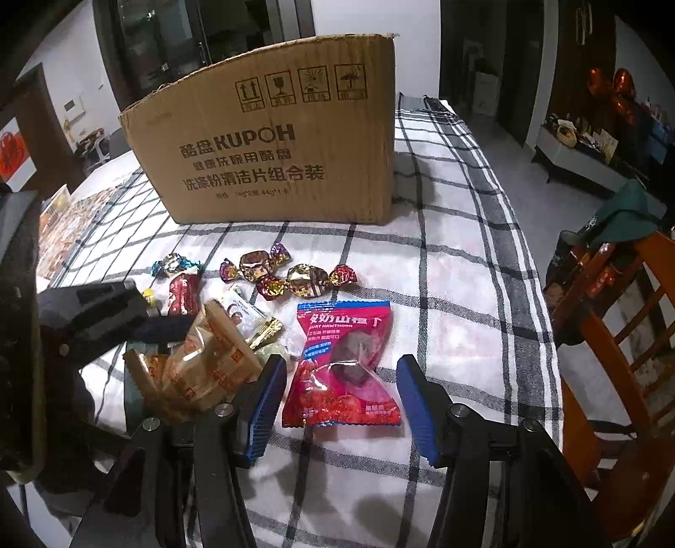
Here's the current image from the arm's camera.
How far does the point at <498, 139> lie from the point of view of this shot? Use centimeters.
about 191.5 cm
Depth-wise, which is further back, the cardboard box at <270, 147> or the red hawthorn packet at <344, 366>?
the cardboard box
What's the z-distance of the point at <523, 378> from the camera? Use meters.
about 0.129 m
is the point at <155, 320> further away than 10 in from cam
no
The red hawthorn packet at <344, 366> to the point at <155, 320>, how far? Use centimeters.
about 10.9 cm
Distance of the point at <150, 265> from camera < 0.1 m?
no
